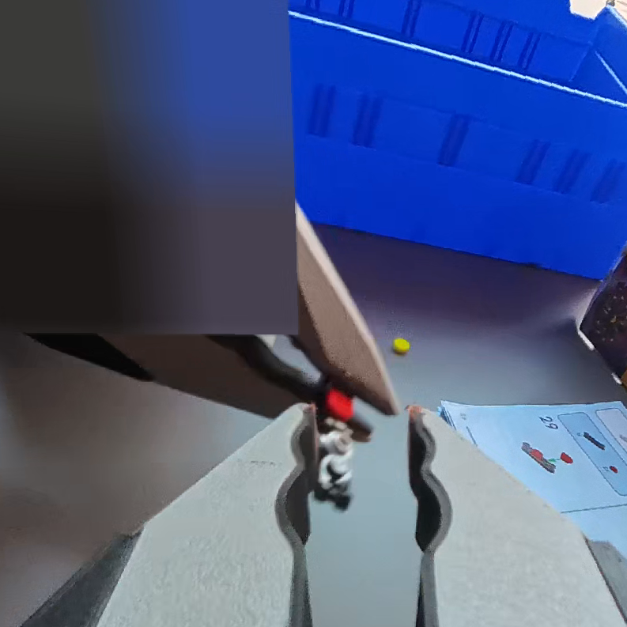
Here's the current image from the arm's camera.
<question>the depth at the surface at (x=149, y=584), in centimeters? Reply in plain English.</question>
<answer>The z-distance from the camera to the surface at (x=149, y=584) is 8.1 centimeters.</answer>
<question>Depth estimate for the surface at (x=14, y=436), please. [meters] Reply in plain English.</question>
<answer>Relative to the camera, the surface at (x=14, y=436) sits at a depth of 0.233 meters.</answer>
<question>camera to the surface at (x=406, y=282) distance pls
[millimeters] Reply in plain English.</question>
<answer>The depth of the surface at (x=406, y=282) is 369 millimeters.</answer>
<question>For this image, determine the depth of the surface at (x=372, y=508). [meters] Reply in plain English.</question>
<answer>The surface at (x=372, y=508) sits 0.236 meters from the camera.</answer>
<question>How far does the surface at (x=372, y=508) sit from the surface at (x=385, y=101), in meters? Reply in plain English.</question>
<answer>Straight-line distance, the surface at (x=385, y=101) to the surface at (x=372, y=508): 0.203 meters.</answer>
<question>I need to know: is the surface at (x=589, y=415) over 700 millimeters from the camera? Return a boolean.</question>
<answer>False</answer>
